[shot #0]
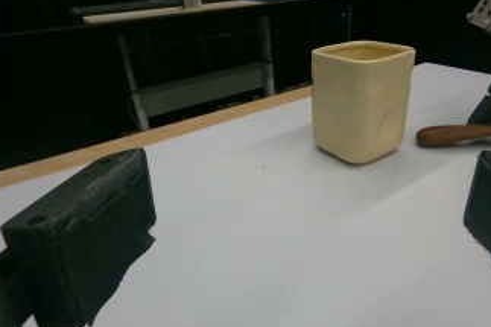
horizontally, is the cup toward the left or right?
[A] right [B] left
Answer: A
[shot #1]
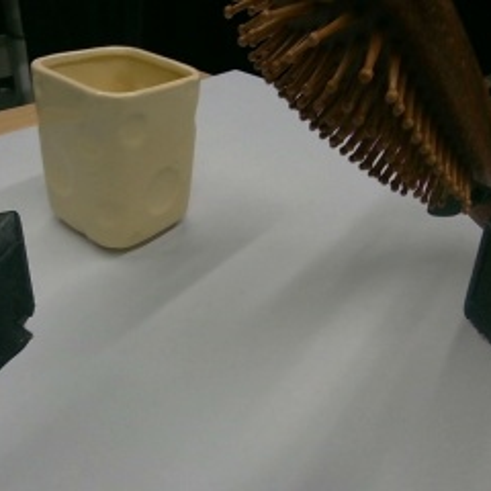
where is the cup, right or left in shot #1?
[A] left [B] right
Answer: A
